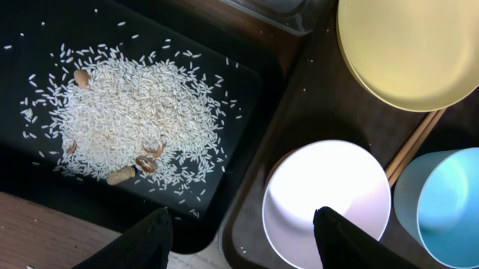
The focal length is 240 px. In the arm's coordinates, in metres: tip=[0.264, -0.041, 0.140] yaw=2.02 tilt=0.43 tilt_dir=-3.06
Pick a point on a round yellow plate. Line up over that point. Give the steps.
Round yellow plate: at (408, 38)
Spot straight below the gripper: (216, 160)
Gap right in the image ≈ 0.203 m
Gap up in the image ≈ 0.130 m
Image right, in the arm's axes = (cos(yaw), sin(yaw)) = (cos(2.02), sin(2.02)) = (-0.434, 0.901)
Image up, in the arm's axes = (-sin(yaw), cos(yaw)) = (-0.901, -0.434)
Move = gap right * image right + gap up * image up = 0.203 * (-0.434, 0.901) + 0.130 * (-0.901, -0.434) = (-0.205, 0.126) m
Goal = tip + move = (0.264, -0.041) + (-0.205, 0.126) = (0.059, 0.085) m
Distance to move = sqrt((-0.205)^2 + 0.126^2) = 0.241 m
Lined up before moving (within 0.02 m)? 0.241 >= 0.02, so no
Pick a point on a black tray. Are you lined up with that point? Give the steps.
Black tray: at (114, 206)
Spot straight below the gripper: (216, 160)
Gap right in the image ≈ -0.094 m
Gap up in the image ≈ -0.041 m
Image right, in the arm's axes = (cos(yaw), sin(yaw)) = (cos(2.02), sin(2.02)) = (-0.434, 0.901)
Image up, in the arm's axes = (-sin(yaw), cos(yaw)) = (-0.901, -0.434)
Move = gap right * image right + gap up * image up = -0.094 * (-0.434, 0.901) + (-0.041) * (-0.901, -0.434) = (0.078, -0.067) m
Goal = tip + move = (0.264, -0.041) + (0.078, -0.067) = (0.342, -0.108) m
Distance to move = sqrt(0.078^2 + (-0.067)^2) = 0.103 m
Lined up (within 0.02 m)? 0.103 >= 0.02, so no
